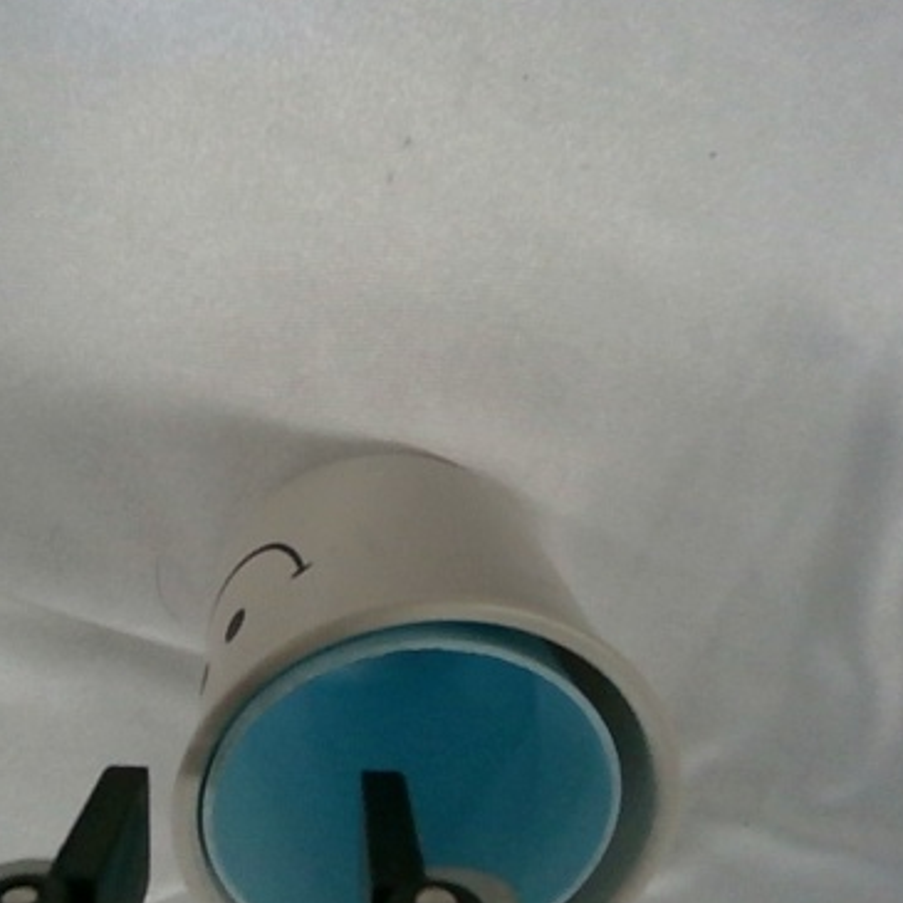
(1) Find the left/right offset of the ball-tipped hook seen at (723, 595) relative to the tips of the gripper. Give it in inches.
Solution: No ball-tipped hook in this image.
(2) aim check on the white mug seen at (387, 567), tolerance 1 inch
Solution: Nope.
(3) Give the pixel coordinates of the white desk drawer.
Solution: Not in view.
